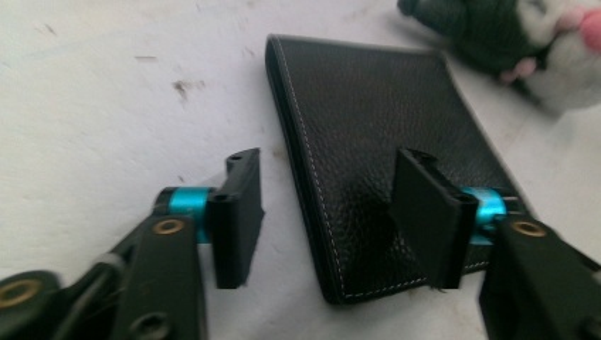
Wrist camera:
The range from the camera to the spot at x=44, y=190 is 92 mm.
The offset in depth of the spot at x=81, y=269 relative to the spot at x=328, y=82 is -47 mm.
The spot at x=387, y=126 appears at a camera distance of 129 mm.
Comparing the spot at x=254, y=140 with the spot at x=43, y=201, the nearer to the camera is the spot at x=43, y=201.
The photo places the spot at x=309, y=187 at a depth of 111 mm.
